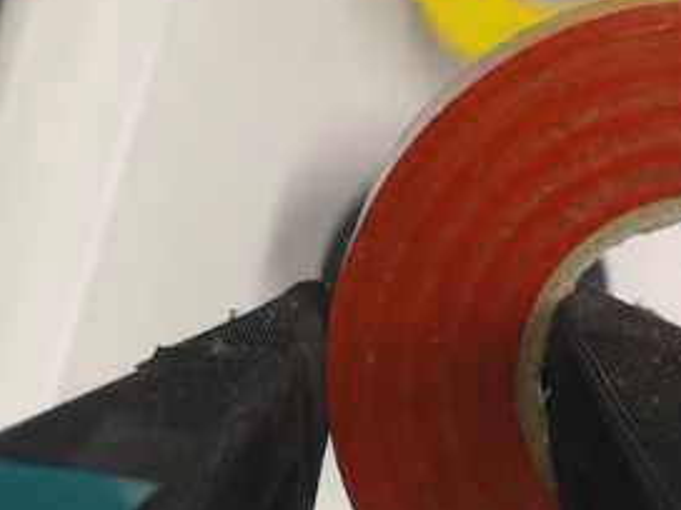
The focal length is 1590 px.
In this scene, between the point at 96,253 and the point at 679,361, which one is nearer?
the point at 679,361

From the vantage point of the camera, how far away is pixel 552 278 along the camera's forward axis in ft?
0.487

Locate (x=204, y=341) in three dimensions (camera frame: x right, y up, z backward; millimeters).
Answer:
(-12, -8, -142)

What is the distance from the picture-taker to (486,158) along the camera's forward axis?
147 mm

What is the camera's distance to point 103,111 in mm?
389

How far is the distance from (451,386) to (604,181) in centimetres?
2.4

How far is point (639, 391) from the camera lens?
0.411 feet

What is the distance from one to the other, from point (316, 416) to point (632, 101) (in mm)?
41

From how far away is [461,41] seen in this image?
1.207 ft

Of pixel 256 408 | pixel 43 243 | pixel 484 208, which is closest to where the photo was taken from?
pixel 256 408

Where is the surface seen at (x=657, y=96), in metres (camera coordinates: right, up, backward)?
(0.029, 0.014, -0.144)

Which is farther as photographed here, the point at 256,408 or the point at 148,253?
the point at 148,253

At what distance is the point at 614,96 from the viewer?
0.473 ft

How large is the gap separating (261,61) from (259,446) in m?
0.279

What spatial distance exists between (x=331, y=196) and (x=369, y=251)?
0.792 ft

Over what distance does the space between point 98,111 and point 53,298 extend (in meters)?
0.047

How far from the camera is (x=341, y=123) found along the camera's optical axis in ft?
1.279

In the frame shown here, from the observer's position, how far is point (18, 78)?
1.176ft

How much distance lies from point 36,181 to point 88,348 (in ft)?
0.152

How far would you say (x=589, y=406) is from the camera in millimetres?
128

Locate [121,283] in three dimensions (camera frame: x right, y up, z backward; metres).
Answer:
(-0.054, -0.007, -0.395)

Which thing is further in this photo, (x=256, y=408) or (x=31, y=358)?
(x=31, y=358)

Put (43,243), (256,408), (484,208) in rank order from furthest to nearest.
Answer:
(43,243), (484,208), (256,408)
